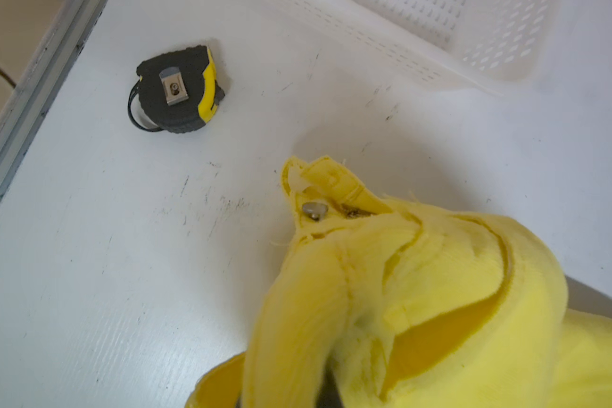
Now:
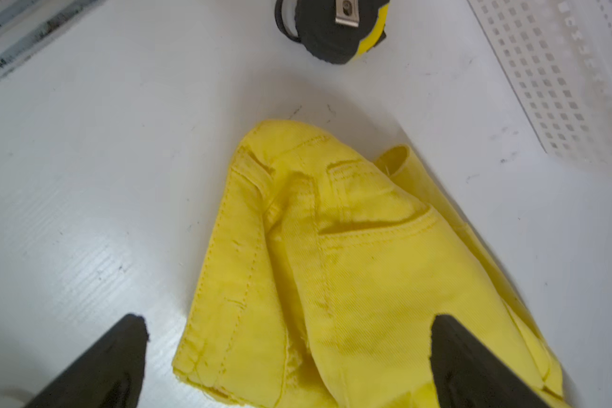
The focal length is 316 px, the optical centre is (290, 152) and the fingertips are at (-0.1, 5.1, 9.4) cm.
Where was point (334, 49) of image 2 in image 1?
[184, 122]
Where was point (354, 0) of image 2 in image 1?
[179, 79]
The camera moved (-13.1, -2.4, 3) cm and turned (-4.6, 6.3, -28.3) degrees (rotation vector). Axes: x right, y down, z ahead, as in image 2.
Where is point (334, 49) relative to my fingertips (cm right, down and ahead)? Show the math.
In image 1: (184, 122)
Lens distortion: small
Corrected for the turn = (184, 122) rotated by (4.6, -6.3, 28.3) degrees = (178, 37)
Disparity in x = 178 - 334 = -156 px
Pixels from centre = 178 - 290 = -112 px
Depth = (focal length * move right - pixels from centre * move ahead) / disparity = (316 * (-13.1) - (-112) * 3) / (-156) = (-4139.6 - (-336)) / (-156) = -3803.6 / (-156) = 24.4 cm
Right of the camera: about 3.4 cm
Down from the camera: about -7.4 cm
Offset = (right, down, depth) - fingertips = (3.4, -7.4, 24.4) - (-0.1, 5.1, 9.4) = (3.5, -12.5, 15.0) cm
Would the fingertips close on that exact spot? no
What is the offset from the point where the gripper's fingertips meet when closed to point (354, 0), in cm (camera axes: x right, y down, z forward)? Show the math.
In image 1: (179, 79)
Lens distortion: small
Corrected for the turn = (179, 79) rotated by (4.6, -6.3, 28.3) degrees = (194, -7)
Disparity in x = 194 - 354 = -160 px
Pixels from centre = 194 - 290 = -96 px
Depth = (focal length * move right - pixels from centre * move ahead) / disparity = (316 * (-13.1) - (-96) * 3) / (-160) = (-4139.6 - (-288)) / (-160) = -3851.6 / (-160) = 24.1 cm
Right of the camera: about 4.9 cm
Down from the camera: about -10.9 cm
Offset = (right, down, depth) - fingertips = (4.9, -10.9, 24.1) - (-0.1, 5.1, 9.4) = (5.0, -16.0, 14.7) cm
Would the fingertips close on that exact spot? no
